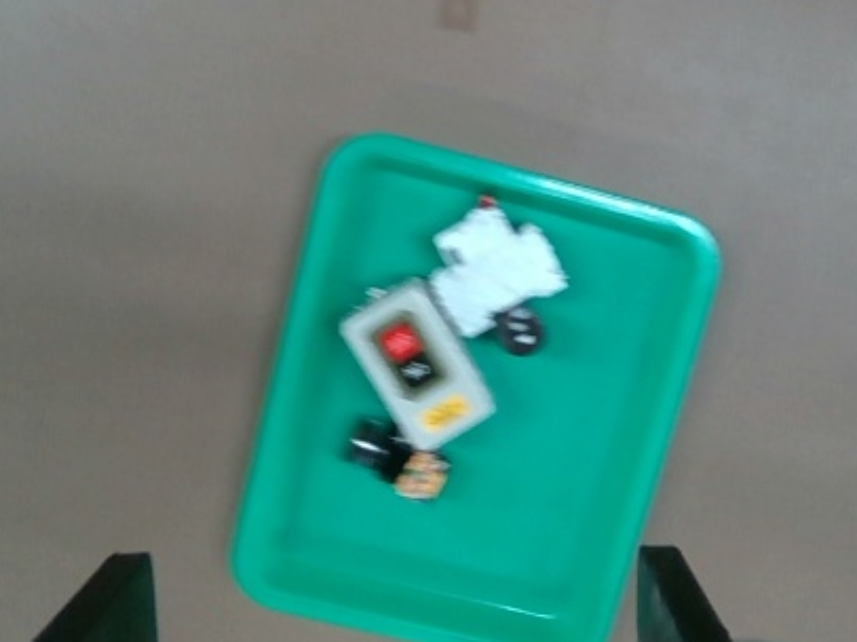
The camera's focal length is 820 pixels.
Grasp planning: width of the green tray?
Answer:
Approximately 10.5 inches
Using depth, how far is the green tray at pixel (x=615, y=459) from the grey switch box at pixel (x=416, y=362)?
Answer:
Approximately 6.6 inches
